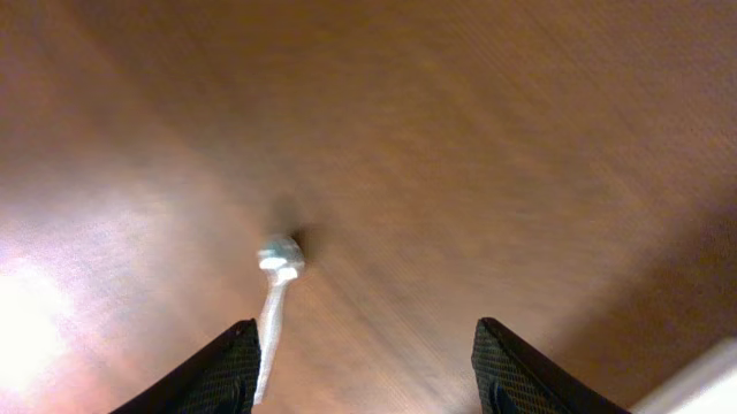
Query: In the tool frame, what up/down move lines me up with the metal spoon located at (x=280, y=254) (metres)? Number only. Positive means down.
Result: 0.060
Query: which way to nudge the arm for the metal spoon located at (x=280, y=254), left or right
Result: left
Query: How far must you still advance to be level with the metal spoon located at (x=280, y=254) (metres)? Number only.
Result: 0.130
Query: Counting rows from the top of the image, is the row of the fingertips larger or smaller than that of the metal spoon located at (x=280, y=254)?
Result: larger
